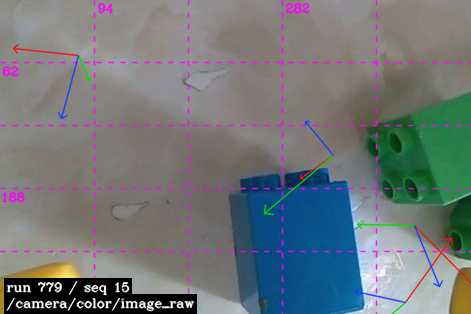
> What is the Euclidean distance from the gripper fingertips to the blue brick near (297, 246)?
Distance from the fingertips to the blue brick near (297, 246): 3.9 centimetres.
